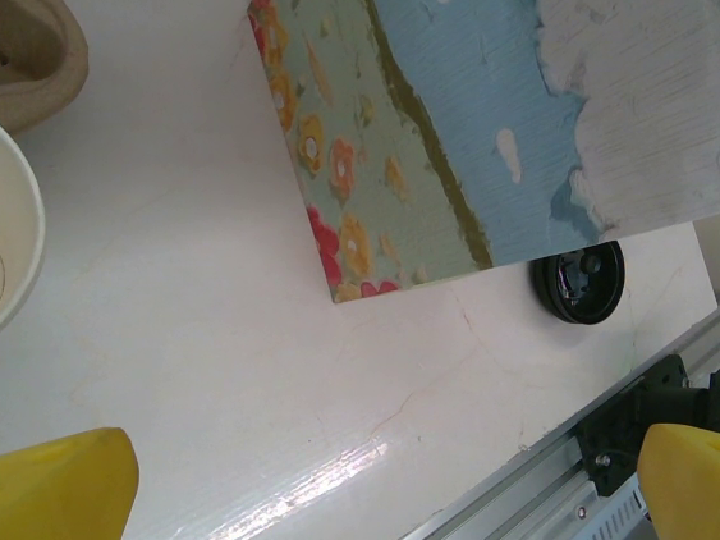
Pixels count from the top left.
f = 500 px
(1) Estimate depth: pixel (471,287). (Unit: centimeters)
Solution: Somewhere near 40.7 centimeters.
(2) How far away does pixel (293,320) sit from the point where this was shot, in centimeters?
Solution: Depth: 32.1 centimeters.
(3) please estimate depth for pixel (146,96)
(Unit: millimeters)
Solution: Depth: 296 millimeters.
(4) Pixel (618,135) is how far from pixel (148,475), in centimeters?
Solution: My estimate is 26.6 centimeters.
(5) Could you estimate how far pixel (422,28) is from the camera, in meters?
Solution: It's 0.196 meters away.
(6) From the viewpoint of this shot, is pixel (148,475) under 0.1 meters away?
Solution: no
